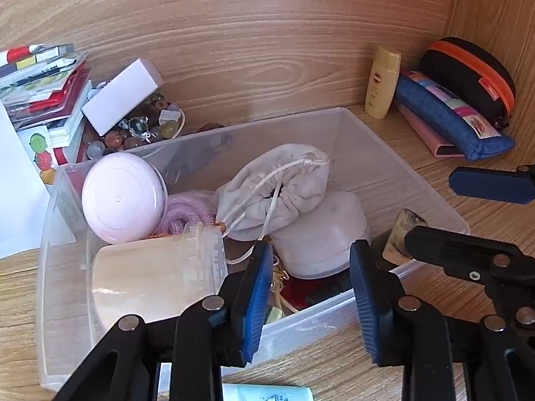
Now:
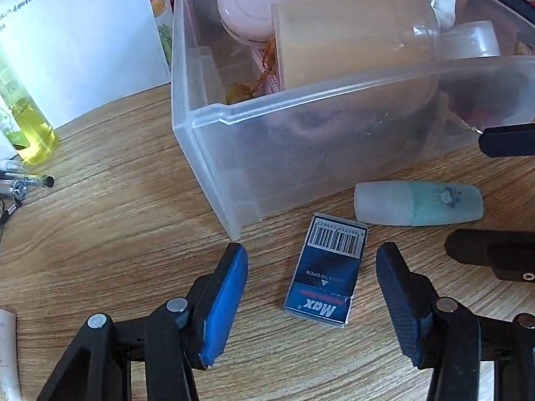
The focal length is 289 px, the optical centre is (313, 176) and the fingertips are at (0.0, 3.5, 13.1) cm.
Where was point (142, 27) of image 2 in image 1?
[39, 194]
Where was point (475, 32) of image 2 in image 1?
[332, 223]
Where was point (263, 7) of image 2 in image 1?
[115, 215]
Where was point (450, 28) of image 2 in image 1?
[314, 208]
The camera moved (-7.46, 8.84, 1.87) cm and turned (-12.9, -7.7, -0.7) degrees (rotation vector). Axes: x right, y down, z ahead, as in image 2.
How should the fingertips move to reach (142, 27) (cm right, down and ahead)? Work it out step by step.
Same point in image 1: (39, 194)
Lens distortion: too large to triangulate
Depth by eye ≈ 16.6 cm
Right of the camera ≈ -12.7 cm
Down from the camera ≈ -11.1 cm
Offset = (right, down, depth) - fingertips = (-12.7, -11.1, 16.6) - (0.0, 3.5, 13.1) = (-12.7, -14.6, 3.5) cm
If I closed now, would that point be between the fingertips? no
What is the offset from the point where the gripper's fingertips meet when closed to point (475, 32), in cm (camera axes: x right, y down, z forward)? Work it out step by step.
Same point in image 1: (332, 223)
Lens distortion: too large to triangulate
Depth by eye ≈ 16.1 cm
Right of the camera ≈ 11.4 cm
Down from the camera ≈ -10.2 cm
Offset = (right, down, depth) - fingertips = (11.4, -10.2, 16.1) - (0.0, 3.5, 13.1) = (11.4, -13.7, 3.0) cm
If I closed now, would that point be between the fingertips? no
